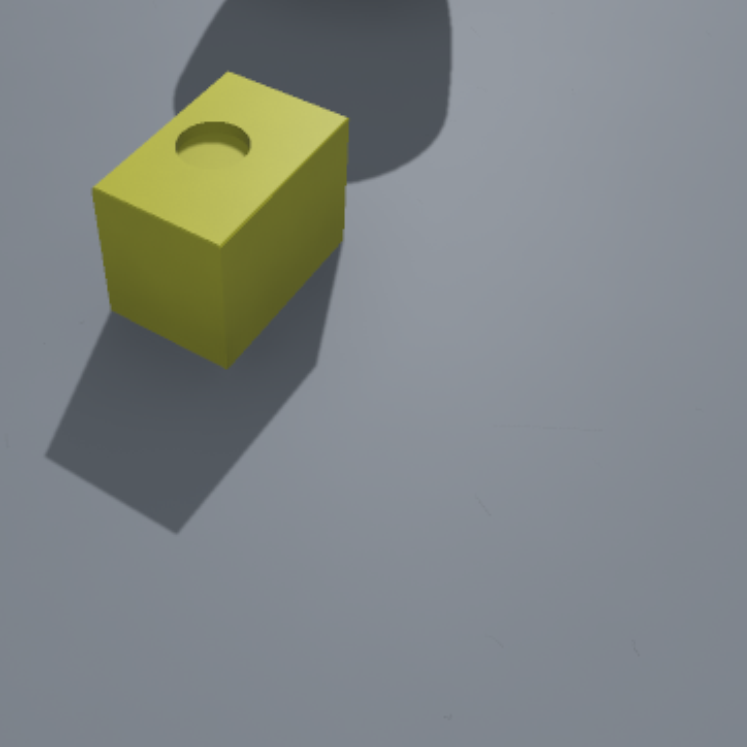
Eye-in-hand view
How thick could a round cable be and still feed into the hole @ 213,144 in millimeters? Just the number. 22
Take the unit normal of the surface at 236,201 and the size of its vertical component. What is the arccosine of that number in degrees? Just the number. 0
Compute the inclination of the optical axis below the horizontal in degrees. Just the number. 50
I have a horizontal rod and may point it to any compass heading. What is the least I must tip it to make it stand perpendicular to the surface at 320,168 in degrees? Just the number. 0
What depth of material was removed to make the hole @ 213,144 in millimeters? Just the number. 4
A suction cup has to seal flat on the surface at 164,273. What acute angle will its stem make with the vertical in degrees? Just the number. 90
